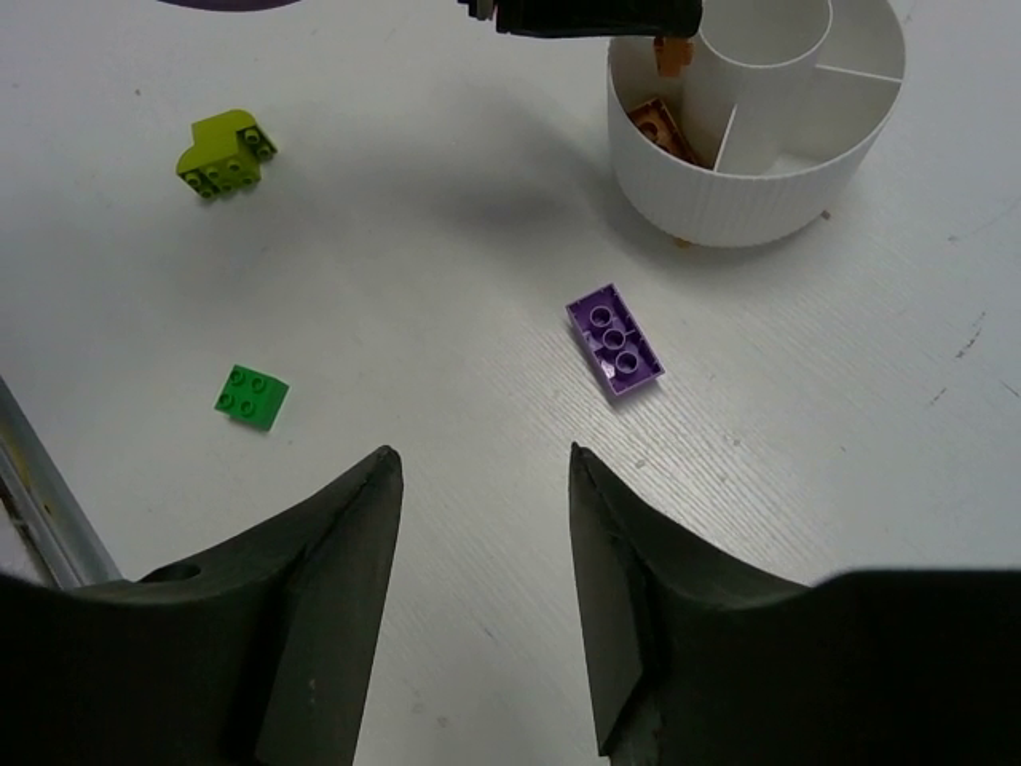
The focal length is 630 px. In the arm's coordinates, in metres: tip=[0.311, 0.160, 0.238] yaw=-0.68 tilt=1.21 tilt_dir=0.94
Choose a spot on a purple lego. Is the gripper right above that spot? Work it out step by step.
Purple lego: pixel (622, 355)
Spot straight below the gripper: (550, 544)
Offset right in the image ~ 0.044 m
Offset up in the image ~ 0.104 m
Image right, in the arm's axes = (cos(yaw), sin(yaw)) = (cos(-0.68), sin(-0.68)) = (0.778, -0.629)
Image up, in the arm's axes = (-sin(yaw), cos(yaw)) = (0.629, 0.778)
Move = offset right * image right + offset up * image up = 0.044 * (0.778, -0.629) + 0.104 * (0.629, 0.778) = (0.100, 0.053) m
Target = tip + move = (0.311, 0.160) + (0.100, 0.053) = (0.411, 0.213) m
Distance to move = sqrt(0.100**2 + 0.053**2) = 0.113 m
Lined up (within 0.02 m)? 0.113 >= 0.02, so no
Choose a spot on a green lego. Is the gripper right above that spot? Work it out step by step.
Green lego: pixel (252, 394)
Spot straight below the gripper: (550, 544)
Offset right in the image ~ -0.187 m
Offset up in the image ~ 0.091 m
Image right, in the arm's axes = (cos(yaw), sin(yaw)) = (cos(-0.68), sin(-0.68)) = (0.778, -0.629)
Image up, in the arm's axes = (-sin(yaw), cos(yaw)) = (0.629, 0.778)
Move = offset right * image right + offset up * image up = -0.187 * (0.778, -0.629) + 0.091 * (0.629, 0.778) = (-0.088, 0.188) m
Target = tip + move = (0.311, 0.160) + (-0.088, 0.188) = (0.223, 0.348) m
Distance to move = sqrt((-0.088)**2 + 0.188**2) = 0.208 m
Lined up (within 0.02 m)? 0.208 >= 0.02, so no
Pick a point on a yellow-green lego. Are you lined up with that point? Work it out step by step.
Yellow-green lego: pixel (225, 155)
Spot straight below the gripper: (550, 544)
Offset right in the image ~ -0.221 m
Offset up in the image ~ 0.260 m
Image right, in the arm's axes = (cos(yaw), sin(yaw)) = (cos(-0.68), sin(-0.68)) = (0.778, -0.629)
Image up, in the arm's axes = (-sin(yaw), cos(yaw)) = (0.629, 0.778)
Move = offset right * image right + offset up * image up = -0.221 * (0.778, -0.629) + 0.260 * (0.629, 0.778) = (-0.008, 0.341) m
Target = tip + move = (0.311, 0.160) + (-0.008, 0.341) = (0.303, 0.501) m
Distance to move = sqrt((-0.008)**2 + 0.341**2) = 0.341 m
Lined up (within 0.02 m)? 0.341 >= 0.02, so no
